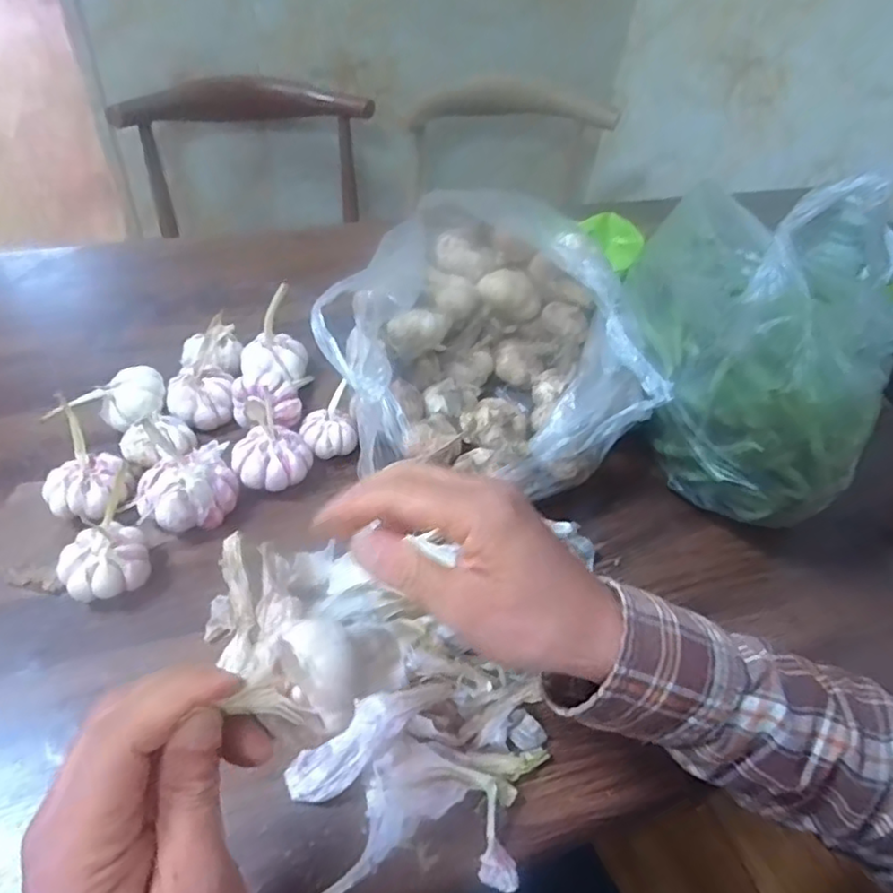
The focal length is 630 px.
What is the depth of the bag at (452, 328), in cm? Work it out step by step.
Edge pixels: (315, 342), (642, 342)
True size ≈ 25.7 cm
Size in pixels = 642 - 315 = 327 px
Distance = focal length * true size / size in pixels = 630 * 25.7 / 327 = 49.5 cm
